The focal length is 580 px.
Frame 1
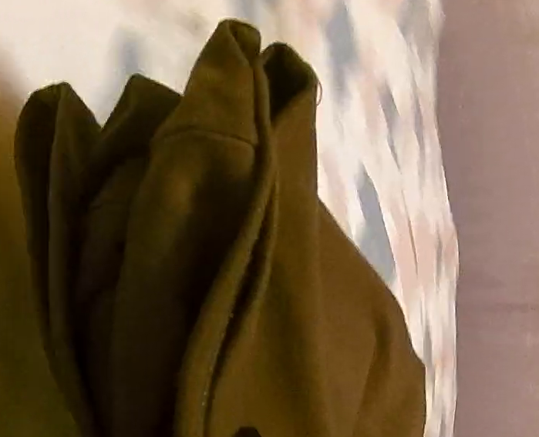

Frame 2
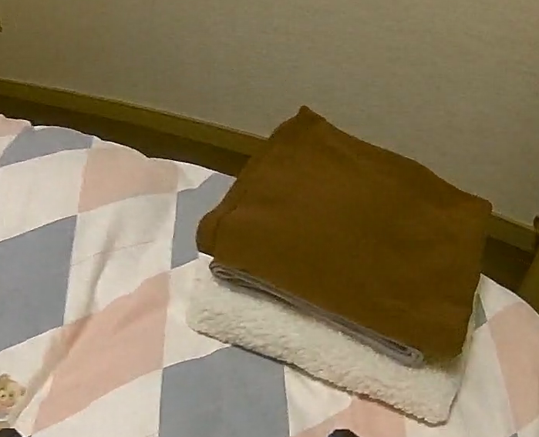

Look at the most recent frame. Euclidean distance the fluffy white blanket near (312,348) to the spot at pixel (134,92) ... 1.55 metres
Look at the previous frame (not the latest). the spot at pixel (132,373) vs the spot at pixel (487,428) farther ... the spot at pixel (487,428)
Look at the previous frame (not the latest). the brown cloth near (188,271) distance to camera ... 0.13 metres
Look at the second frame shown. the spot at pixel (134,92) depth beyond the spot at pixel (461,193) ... 1.30 metres
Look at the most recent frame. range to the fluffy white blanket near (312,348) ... 0.52 metres
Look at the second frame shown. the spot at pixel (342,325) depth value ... 0.50 metres
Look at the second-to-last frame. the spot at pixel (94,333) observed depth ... 0.12 metres
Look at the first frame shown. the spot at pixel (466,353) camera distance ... 1.83 metres
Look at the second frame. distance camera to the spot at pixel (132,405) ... 0.50 metres
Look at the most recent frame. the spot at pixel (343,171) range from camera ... 0.57 metres
